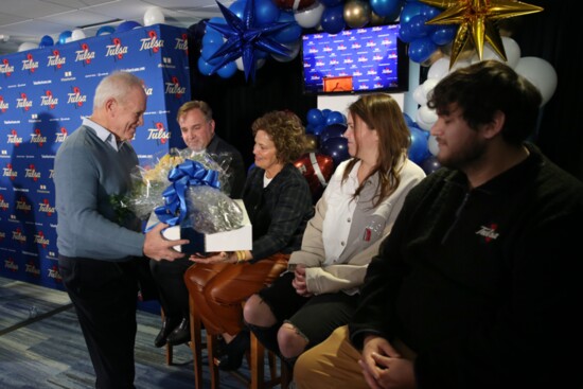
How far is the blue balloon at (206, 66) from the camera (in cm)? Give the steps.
Opposite edges: (198, 60), (212, 73)
Physical span ≈ 18.6 cm
Apparent span = √((212 - 198)² + (73 - 60)²) = 19 px
Focal length ≈ 410 px
Depth = focal length × physical span / apparent span = 410 × 18.6 / 19 = 401.4 cm
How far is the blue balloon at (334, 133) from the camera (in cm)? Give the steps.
Opposite edges: (319, 135), (346, 127)
Physical span ≈ 22.2 cm
Apparent span = √((346 - 319)² + (135 - 127)²) = 28 px
Depth = focal length × physical span / apparent span = 410 × 22.2 / 28 = 325.1 cm
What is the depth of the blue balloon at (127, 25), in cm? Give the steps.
Opposite edges: (116, 30), (140, 23)
Physical span ≈ 24.3 cm
Apparent span = √((140 - 116)² + (30 - 23)²) = 25 px
Depth = focal length × physical span / apparent span = 410 × 24.3 / 25 = 398.5 cm
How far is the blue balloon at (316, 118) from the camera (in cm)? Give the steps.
Opposite edges: (315, 108), (315, 127)
Physical span ≈ 16.6 cm
Apparent span = 127 - 108 = 19 px
Depth = focal length × physical span / apparent span = 410 × 16.6 / 19 = 358.2 cm
